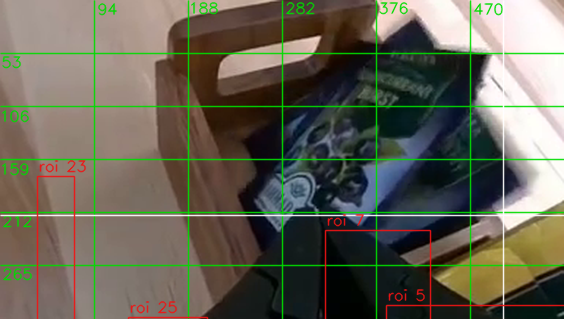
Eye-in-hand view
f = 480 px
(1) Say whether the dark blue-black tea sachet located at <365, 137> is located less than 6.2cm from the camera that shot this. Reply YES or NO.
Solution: NO
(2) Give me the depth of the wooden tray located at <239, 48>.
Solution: 14.2cm
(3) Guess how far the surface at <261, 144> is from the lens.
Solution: 15.1cm
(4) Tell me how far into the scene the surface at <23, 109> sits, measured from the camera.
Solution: 18.0cm
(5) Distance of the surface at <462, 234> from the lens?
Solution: 13.4cm
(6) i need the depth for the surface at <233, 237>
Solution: 12.2cm
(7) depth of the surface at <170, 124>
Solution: 14.9cm
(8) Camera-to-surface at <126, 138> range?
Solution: 18.2cm
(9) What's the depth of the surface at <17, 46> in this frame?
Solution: 19.3cm
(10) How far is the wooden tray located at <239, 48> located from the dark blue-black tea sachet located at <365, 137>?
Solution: 4.6cm
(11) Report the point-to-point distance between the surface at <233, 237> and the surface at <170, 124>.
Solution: 4.6cm
